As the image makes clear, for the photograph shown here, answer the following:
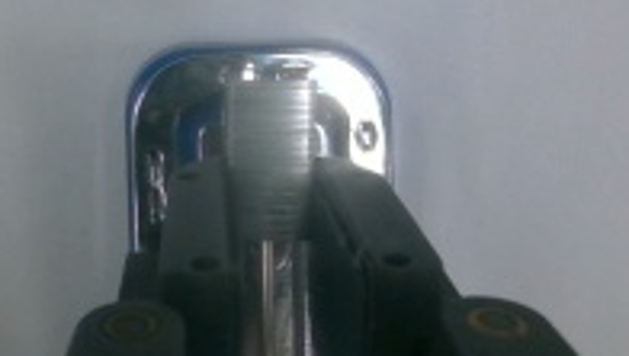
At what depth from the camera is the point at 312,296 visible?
99 mm

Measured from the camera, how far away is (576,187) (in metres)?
0.165

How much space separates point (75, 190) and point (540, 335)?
11.0cm

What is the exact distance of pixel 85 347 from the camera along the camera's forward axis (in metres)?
0.065

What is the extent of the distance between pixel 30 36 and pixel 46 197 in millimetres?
36

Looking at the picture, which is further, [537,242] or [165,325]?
[537,242]

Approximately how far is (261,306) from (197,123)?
0.161 ft

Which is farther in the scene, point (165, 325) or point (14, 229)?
point (14, 229)

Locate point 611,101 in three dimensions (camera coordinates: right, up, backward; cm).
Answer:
(6.4, 1.7, -16.4)

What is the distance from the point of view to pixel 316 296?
9.6cm

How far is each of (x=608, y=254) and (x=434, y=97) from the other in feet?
0.171

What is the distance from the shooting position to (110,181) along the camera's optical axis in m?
0.153

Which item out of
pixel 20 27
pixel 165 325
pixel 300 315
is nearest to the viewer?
pixel 165 325

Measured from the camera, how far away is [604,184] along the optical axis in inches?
6.51

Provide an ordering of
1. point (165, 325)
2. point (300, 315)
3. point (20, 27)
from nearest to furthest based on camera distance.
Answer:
point (165, 325) < point (300, 315) < point (20, 27)

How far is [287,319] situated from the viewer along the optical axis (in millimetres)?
105

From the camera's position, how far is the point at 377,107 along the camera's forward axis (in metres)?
0.142

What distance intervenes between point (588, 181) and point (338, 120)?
0.062 meters

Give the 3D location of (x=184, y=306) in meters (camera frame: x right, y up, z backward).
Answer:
(-0.015, -0.014, -0.076)

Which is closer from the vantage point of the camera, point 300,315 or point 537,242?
point 300,315

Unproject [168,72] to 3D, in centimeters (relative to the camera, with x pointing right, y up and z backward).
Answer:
(-3.0, 2.2, -14.1)

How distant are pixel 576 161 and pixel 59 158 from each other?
0.378 feet

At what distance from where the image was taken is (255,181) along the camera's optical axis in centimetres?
10.3
